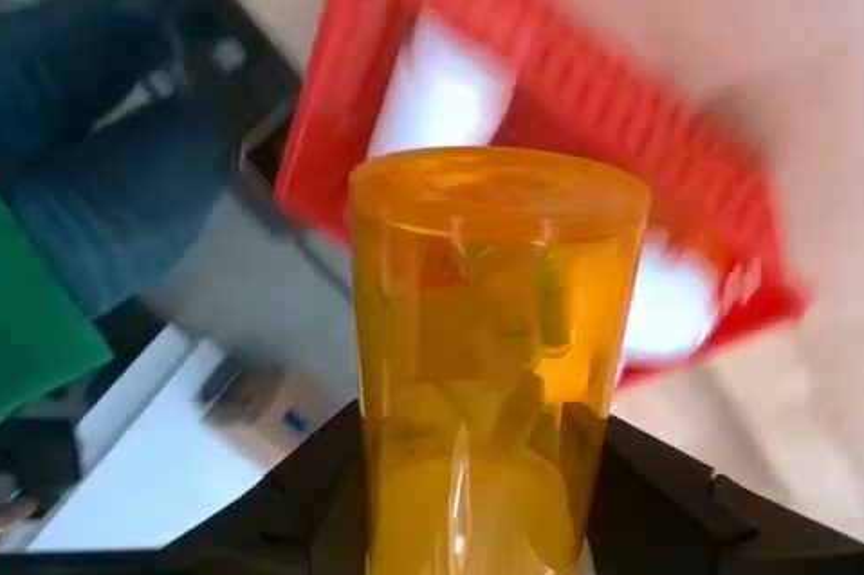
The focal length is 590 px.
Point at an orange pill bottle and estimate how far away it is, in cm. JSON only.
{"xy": [495, 374], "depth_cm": 7.6}
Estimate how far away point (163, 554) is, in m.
0.04
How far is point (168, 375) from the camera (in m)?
3.15
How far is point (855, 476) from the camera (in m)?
0.28
